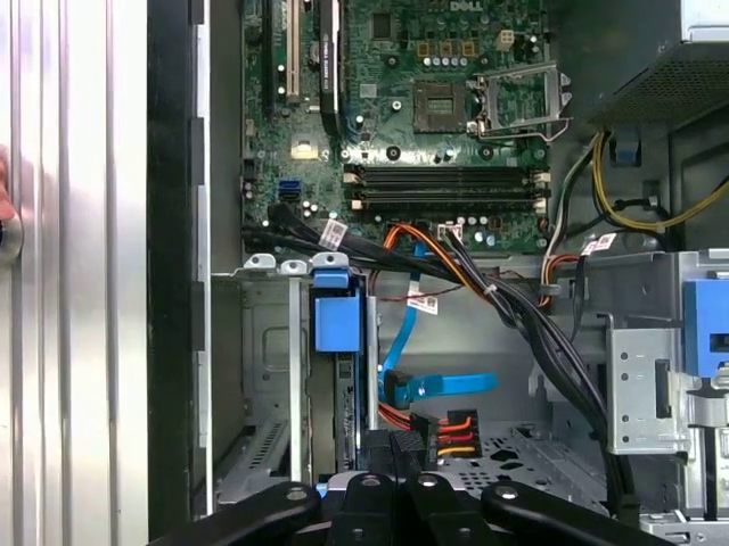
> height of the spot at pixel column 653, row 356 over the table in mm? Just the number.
160
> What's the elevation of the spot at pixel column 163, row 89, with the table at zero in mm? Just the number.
176
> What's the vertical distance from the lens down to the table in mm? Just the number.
380
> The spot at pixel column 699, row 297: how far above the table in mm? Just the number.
169
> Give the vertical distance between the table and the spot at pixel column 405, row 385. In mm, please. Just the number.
194
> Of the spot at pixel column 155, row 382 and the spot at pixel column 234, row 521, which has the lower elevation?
spot at pixel column 155, row 382
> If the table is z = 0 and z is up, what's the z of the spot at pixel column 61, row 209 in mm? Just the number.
0
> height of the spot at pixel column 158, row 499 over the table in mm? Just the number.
177
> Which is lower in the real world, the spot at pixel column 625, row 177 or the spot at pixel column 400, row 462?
spot at pixel column 625, row 177
